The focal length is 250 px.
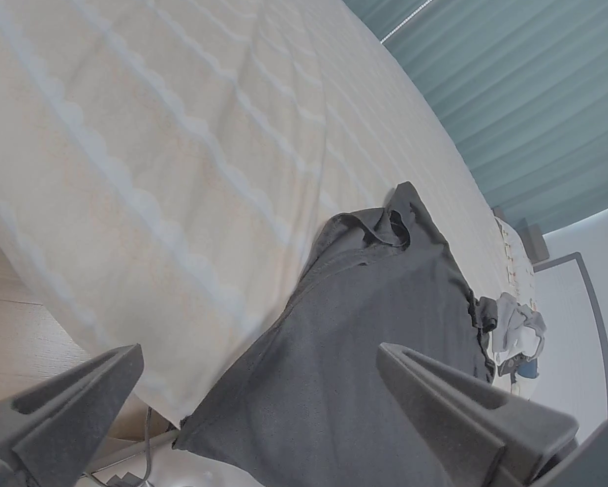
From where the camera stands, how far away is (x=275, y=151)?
0.233m

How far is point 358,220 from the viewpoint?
0.872 ft

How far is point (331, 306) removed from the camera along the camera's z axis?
0.697ft

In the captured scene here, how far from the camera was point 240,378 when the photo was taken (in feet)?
0.479

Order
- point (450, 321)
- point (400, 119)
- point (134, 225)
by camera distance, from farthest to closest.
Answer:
point (400, 119)
point (450, 321)
point (134, 225)

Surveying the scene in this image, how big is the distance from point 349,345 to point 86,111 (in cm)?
27.4

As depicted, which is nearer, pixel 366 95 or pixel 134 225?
pixel 134 225

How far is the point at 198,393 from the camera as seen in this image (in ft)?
0.459

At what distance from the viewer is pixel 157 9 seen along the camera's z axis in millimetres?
180

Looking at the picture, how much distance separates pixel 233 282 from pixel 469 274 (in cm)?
59.8

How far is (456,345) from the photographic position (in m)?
0.390

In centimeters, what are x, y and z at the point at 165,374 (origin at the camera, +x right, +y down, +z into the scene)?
(-8.1, 8.2, 13.2)

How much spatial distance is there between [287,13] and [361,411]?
25.05 inches

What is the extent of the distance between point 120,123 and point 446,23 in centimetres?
173.5

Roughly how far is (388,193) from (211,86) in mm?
280

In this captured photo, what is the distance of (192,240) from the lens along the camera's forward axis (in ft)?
0.511

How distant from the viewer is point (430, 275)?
1.243ft

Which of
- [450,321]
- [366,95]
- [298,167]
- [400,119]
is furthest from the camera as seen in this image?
[400,119]

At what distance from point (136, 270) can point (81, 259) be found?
0.109 feet

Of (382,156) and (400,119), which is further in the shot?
(400,119)

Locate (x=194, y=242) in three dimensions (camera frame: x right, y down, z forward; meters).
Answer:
(-0.071, 0.000, 0.156)

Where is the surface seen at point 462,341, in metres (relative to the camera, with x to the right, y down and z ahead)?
(0.284, 0.173, 0.413)
